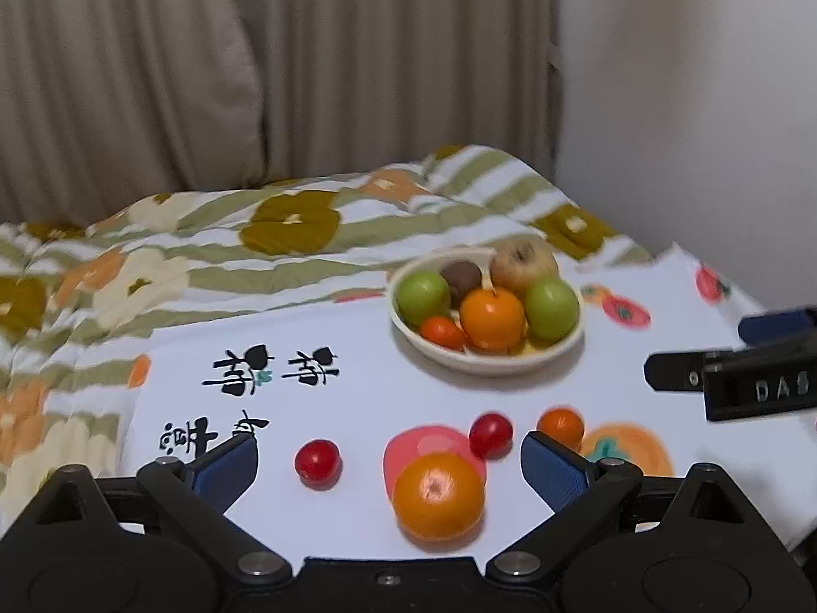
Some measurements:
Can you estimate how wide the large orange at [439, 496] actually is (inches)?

2.2 in

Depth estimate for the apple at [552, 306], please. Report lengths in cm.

36.7 cm

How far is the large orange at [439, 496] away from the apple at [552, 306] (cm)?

20.7 cm

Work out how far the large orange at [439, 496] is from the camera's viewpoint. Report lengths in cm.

24.6 cm

